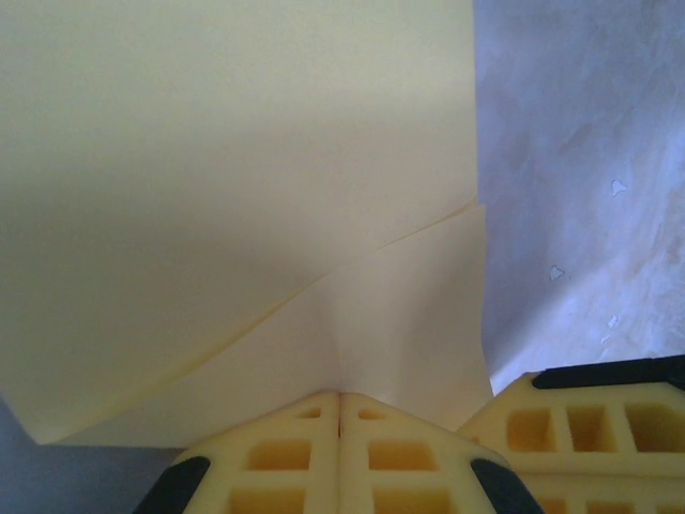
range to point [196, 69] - 0.060 m
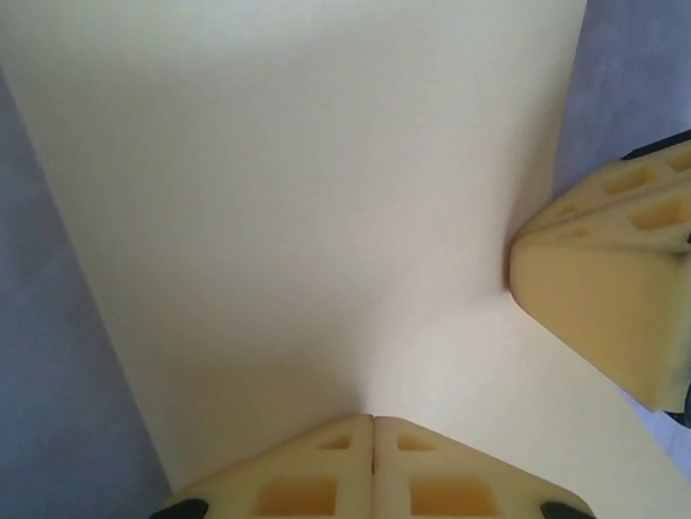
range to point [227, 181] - 0.074 m
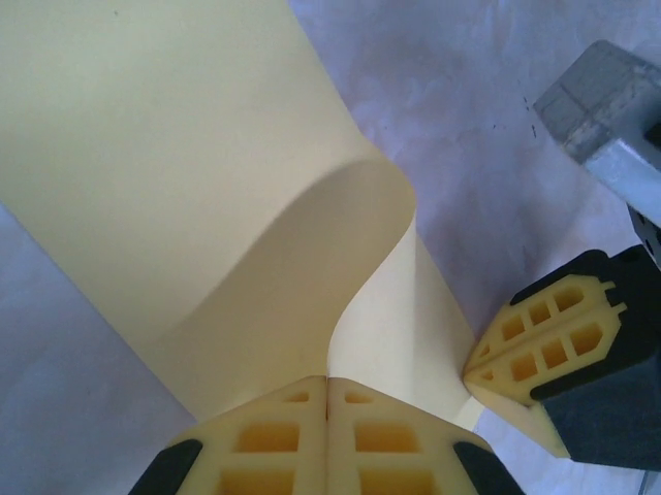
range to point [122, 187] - 0.101 m
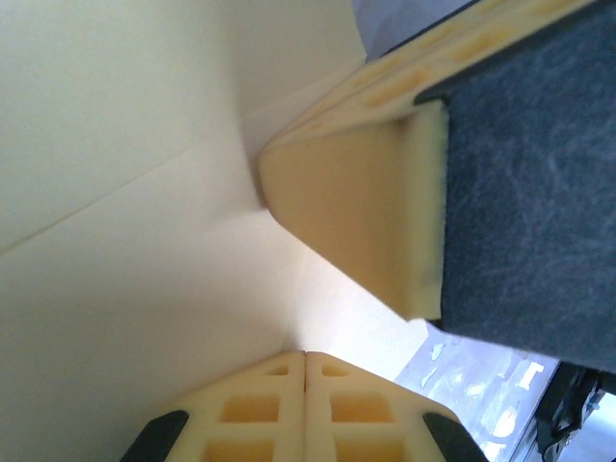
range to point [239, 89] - 0.070 m
